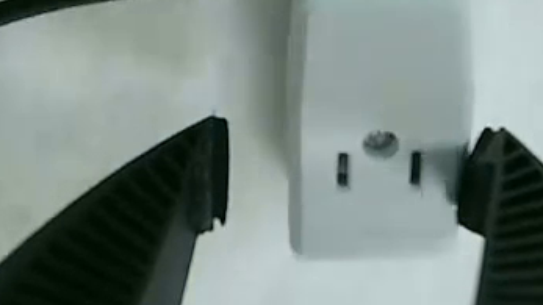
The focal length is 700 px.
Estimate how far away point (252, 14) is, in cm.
13.6
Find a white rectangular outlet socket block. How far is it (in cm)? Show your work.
Pixel: (377, 50)
Endpoints: (288, 112), (470, 112)
Span in the image = 470 − 288 = 182 px
Real span ≈ 3.1 cm
Distance = focal length × real span / span in the image = 700 × 3.1 / 182 = 11.9 cm
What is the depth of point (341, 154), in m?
0.125
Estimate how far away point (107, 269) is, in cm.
9.4
